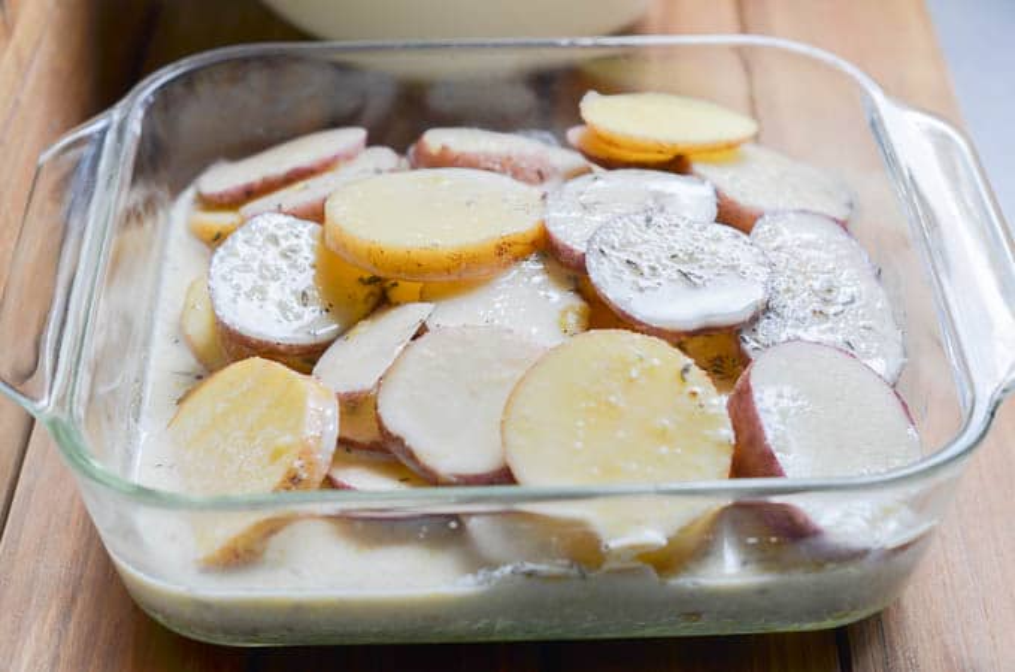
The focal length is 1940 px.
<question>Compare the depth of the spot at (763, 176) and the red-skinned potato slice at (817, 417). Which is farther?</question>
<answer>Probably the spot at (763, 176).</answer>
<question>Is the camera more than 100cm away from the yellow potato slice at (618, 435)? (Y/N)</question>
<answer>N.</answer>
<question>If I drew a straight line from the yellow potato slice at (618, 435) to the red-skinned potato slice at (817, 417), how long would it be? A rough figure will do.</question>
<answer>I'd say 5cm.</answer>
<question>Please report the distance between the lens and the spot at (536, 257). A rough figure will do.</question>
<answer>Approximately 56cm.</answer>
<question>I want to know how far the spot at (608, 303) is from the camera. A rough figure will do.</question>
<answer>Its depth is about 53cm.</answer>
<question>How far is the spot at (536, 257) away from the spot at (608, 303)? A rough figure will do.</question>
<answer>I get 4cm.</answer>
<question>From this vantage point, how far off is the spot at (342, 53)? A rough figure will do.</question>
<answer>About 61cm.</answer>
